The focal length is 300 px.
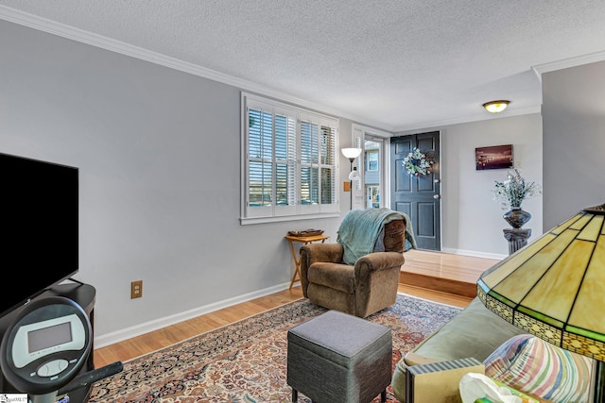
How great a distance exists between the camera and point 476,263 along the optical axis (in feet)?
14.6

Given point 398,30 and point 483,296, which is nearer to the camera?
point 483,296

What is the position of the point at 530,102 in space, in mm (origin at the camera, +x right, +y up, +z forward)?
(3118, 1356, 4117)

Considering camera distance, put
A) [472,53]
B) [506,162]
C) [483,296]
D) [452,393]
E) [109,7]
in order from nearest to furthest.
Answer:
[483,296] < [452,393] < [109,7] < [472,53] < [506,162]

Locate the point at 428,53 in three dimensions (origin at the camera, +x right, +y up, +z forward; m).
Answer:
(1.11, 1.31, 2.66)

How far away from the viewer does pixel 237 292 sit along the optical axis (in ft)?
10.8

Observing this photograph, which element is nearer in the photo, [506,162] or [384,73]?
[384,73]

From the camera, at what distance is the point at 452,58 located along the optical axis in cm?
277

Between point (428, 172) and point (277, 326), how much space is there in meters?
4.07

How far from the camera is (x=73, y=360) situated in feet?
2.30

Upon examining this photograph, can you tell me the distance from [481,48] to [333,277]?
94.8 inches

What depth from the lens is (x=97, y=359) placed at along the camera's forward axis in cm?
220

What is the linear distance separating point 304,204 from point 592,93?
3.08m

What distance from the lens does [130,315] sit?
2.55 m

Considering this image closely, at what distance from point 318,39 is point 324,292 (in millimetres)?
2287

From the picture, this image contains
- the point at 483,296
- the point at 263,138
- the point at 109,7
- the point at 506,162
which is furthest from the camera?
the point at 506,162

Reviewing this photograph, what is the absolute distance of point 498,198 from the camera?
474cm

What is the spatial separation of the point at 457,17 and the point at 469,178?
11.6 ft

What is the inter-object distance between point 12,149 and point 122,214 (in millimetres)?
803

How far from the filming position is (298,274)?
393cm

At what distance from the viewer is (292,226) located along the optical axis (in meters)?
3.87

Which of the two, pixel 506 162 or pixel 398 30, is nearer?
pixel 398 30

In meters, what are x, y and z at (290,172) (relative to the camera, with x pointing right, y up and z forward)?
(-0.15, 0.37, 3.81)
